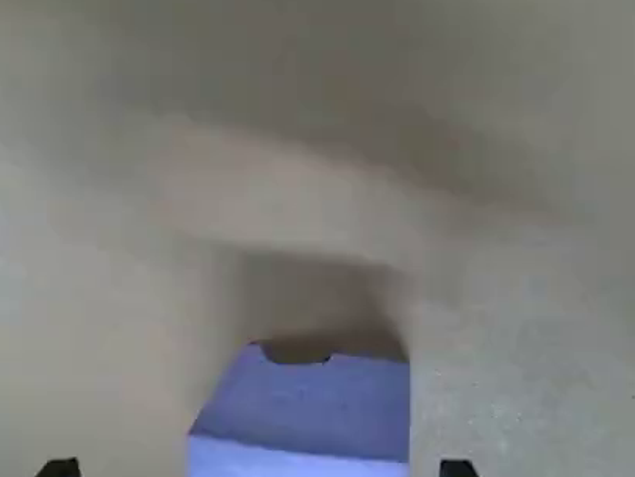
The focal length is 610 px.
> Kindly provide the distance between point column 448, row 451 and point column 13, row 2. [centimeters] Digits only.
20.8
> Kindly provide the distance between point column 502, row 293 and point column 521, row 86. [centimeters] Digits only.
6.4
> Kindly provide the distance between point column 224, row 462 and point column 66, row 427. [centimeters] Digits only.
11.3
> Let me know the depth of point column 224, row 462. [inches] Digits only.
5.7
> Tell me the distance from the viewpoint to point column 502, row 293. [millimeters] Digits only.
194
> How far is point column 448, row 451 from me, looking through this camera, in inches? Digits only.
8.2
